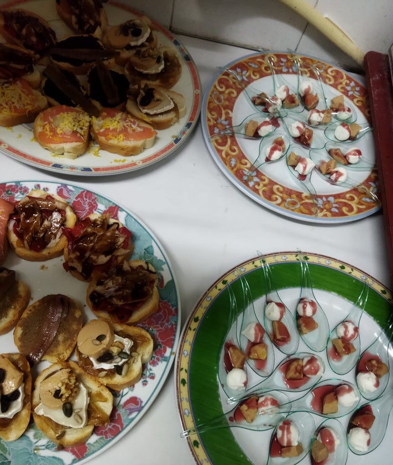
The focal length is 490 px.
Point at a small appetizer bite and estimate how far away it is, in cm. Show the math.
Location: (69, 403)
Edges: (49, 366), (88, 438)
Span in pixels = sqrt((88 - 49)^2 + (438 - 366)^2) = 82 px
Actual span: about 7.4 cm
Distance from the camera = focal length * actual span / span in pixels = 490 * 7.4 / 82 = 44.2 cm
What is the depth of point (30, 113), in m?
0.569
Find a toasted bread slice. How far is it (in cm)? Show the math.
Location: (93, 408)
Edges: (52, 441), (92, 377)
Span in pixels = sqrt((92 - 52)^2 + (441 - 377)^2) = 75 px
Actual span: about 7.0 cm
Distance from the camera = focal length * actual span / span in pixels = 490 * 7.0 / 75 = 45.7 cm
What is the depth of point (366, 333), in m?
0.541
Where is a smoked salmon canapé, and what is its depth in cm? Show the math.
Location: (121, 132)
Edges: (92, 124), (153, 142)
Span in pixels = sqrt((153 - 92)^2 + (142 - 124)^2) = 64 px
Actual span: about 7.6 cm
Distance from the camera = focal length * actual span / span in pixels = 490 * 7.6 / 64 = 58.2 cm
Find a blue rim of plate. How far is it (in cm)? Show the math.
Location: (234, 159)
Edges: (217, 71), (338, 222)
Span in pixels = sqrt((338 - 217)^2 + (222 - 71)^2) = 193 px
Actual span: about 23.8 cm
Distance from the camera = focal length * actual span / span in pixels = 490 * 23.8 / 193 = 60.4 cm
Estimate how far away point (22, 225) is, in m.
0.506
